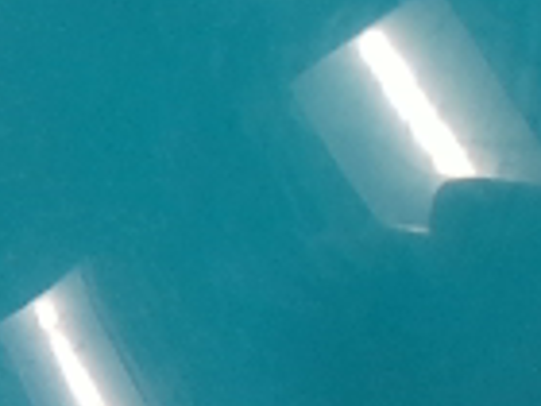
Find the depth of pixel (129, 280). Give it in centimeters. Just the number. 11.5
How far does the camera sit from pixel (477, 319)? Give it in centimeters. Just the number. 9.6
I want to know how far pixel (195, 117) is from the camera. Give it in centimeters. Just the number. 10.9
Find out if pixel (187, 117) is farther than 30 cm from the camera no
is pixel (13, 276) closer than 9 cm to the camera no
